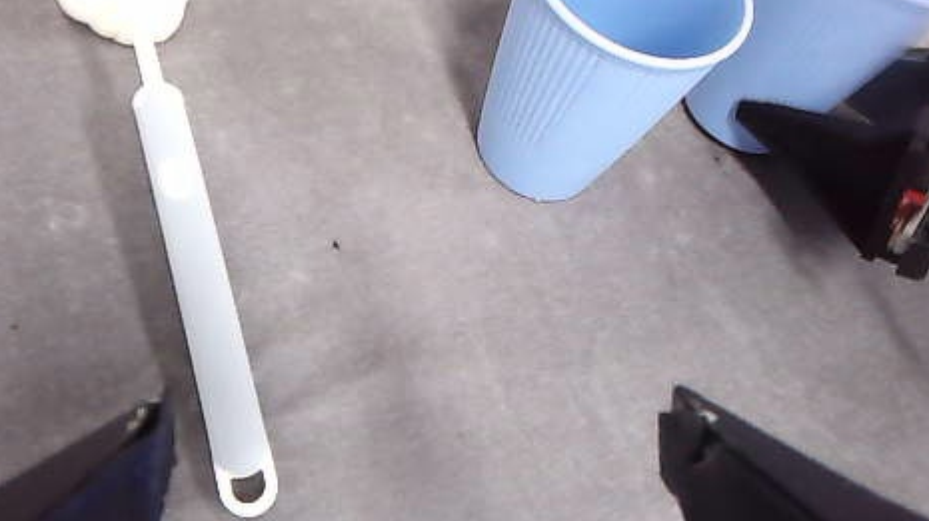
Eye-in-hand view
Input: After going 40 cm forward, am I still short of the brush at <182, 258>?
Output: No.
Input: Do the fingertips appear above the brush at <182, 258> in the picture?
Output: No.
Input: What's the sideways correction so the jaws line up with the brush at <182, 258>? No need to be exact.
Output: I'd say 9 cm to the left.
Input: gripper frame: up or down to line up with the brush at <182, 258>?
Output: It's down.
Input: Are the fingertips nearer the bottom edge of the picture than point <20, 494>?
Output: No.
